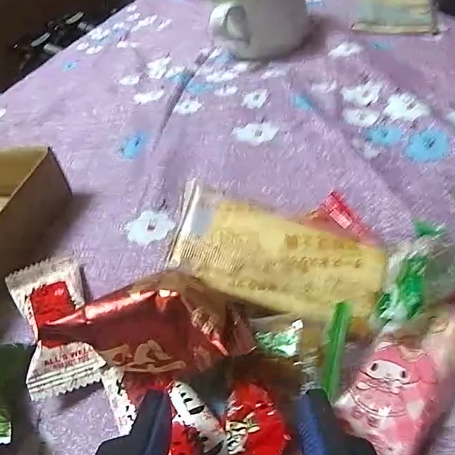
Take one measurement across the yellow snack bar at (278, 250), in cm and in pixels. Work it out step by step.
True span: about 3.5 cm
Endpoints: (258, 305), (290, 219)
Span in the image = sqrt((290 - 258)^2 + (305 - 219)^2) = 92 px
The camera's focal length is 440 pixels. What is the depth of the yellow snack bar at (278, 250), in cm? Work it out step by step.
Depth = focal length * true span / span in the image = 440 * 3.5 / 92 = 16.7 cm
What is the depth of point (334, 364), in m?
0.14
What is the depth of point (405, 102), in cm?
23.4
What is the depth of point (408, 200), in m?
0.19
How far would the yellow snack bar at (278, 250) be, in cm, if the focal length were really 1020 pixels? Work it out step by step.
Depth = focal length * true span / span in the image = 1020 * 3.5 / 92 = 38.8 cm
